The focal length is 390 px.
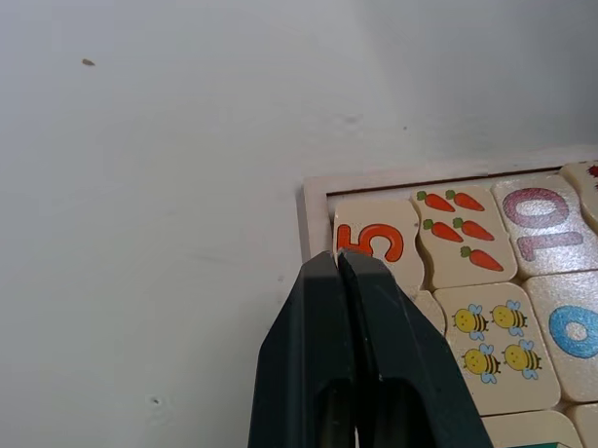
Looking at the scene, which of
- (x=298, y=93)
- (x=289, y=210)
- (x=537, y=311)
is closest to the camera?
(x=537, y=311)

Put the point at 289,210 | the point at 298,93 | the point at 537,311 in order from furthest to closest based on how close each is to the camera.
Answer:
the point at 298,93 → the point at 289,210 → the point at 537,311

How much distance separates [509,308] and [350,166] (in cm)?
7.3

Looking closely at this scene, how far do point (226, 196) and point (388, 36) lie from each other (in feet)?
0.357

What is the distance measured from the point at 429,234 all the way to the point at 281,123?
75 millimetres

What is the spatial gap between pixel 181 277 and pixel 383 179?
81mm

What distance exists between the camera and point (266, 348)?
70 millimetres

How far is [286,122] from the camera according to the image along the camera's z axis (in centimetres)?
15.9

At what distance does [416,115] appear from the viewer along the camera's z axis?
155 millimetres

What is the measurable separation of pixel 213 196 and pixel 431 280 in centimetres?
8.4

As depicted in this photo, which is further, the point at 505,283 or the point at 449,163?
the point at 449,163

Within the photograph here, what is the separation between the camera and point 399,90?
163 millimetres

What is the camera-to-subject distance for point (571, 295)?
11.5 cm

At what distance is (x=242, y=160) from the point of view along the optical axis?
0.500 ft

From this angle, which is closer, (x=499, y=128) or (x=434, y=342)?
(x=434, y=342)

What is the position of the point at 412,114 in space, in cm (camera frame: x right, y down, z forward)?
(4.6, -4.5, 15.6)

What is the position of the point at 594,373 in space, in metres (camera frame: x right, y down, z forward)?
(0.083, 0.042, 0.105)

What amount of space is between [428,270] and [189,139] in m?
0.107

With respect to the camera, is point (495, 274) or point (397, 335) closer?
point (397, 335)

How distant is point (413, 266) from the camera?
12.4cm

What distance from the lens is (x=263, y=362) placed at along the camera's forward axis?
6.7 centimetres

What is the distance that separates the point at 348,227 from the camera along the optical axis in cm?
13.3

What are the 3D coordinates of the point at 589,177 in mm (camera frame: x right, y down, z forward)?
(103, -16, 133)
